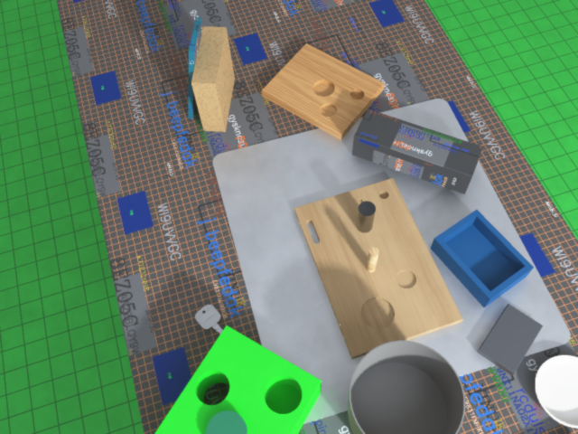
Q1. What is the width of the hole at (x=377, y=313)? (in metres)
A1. 0.040

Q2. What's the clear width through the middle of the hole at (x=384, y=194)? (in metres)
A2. 0.012

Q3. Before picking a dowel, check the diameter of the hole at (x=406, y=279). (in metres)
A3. 0.025

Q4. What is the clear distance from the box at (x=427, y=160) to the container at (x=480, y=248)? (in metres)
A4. 0.038

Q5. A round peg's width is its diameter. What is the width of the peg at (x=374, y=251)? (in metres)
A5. 0.012

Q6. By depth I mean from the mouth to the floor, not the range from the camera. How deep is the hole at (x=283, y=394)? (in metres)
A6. 0.038

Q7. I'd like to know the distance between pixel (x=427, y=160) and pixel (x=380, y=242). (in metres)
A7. 0.123

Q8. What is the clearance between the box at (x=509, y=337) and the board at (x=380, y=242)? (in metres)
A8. 0.032

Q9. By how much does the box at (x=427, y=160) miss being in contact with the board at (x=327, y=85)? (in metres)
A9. 0.016

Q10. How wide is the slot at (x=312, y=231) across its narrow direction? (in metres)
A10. 0.009

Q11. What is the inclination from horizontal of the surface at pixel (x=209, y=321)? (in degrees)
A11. 1

